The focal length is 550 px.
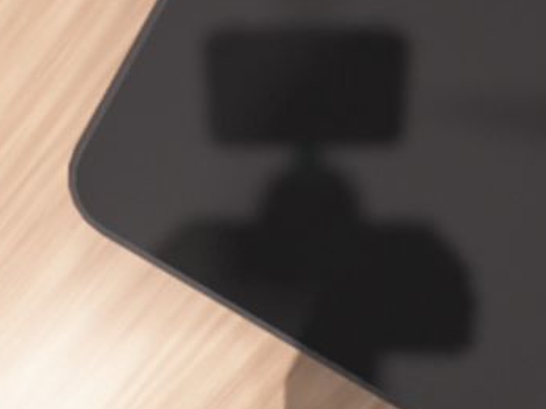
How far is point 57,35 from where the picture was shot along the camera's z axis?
9.6 centimetres

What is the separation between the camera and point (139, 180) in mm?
92

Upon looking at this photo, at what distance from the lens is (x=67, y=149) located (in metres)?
0.100

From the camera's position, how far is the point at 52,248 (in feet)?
0.340

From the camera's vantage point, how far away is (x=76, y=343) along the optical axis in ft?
0.351

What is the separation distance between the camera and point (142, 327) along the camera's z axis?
106 millimetres

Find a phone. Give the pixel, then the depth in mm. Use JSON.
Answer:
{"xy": [475, 193], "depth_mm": 89}

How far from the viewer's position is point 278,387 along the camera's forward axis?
107mm
